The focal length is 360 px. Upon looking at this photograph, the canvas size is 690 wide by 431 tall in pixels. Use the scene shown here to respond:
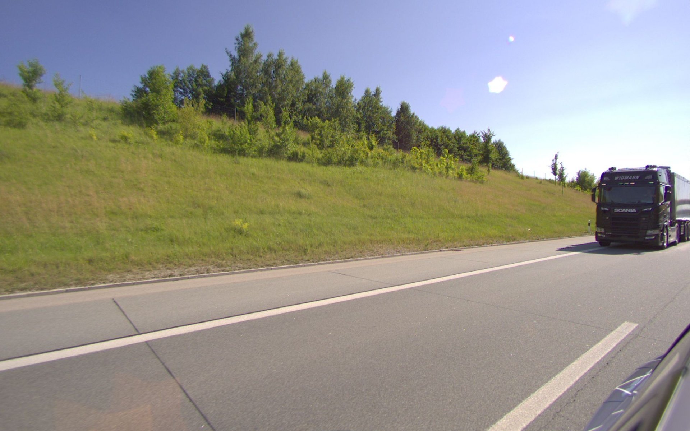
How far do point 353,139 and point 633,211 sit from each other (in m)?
21.8

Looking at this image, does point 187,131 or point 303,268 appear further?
point 187,131

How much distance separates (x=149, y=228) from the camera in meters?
10.8

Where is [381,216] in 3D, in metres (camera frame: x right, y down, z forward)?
(2.10, 0.23, 18.41)

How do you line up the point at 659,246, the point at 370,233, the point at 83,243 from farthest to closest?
the point at 659,246 > the point at 370,233 > the point at 83,243

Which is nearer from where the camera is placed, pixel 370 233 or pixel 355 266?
pixel 355 266

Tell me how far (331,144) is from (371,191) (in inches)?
396

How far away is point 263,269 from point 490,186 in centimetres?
3466

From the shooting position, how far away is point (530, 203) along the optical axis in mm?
35962

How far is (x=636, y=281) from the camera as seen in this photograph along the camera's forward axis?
26.1ft

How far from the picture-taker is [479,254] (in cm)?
1307

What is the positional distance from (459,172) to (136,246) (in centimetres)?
3372

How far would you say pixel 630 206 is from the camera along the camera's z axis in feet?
53.4

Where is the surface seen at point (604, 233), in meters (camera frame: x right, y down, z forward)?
(12.65, 1.02, 17.09)

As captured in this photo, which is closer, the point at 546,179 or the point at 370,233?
the point at 370,233

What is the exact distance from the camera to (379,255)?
506 inches

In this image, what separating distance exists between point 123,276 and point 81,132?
40.4 ft

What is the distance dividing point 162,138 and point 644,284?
2033cm

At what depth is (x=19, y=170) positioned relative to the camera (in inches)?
466

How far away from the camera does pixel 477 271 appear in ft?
30.1

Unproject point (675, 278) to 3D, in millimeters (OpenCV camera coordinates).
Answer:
(7890, 1519, 8408)

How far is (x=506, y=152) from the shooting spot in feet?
240

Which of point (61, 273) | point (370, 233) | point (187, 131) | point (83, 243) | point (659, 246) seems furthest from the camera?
point (187, 131)
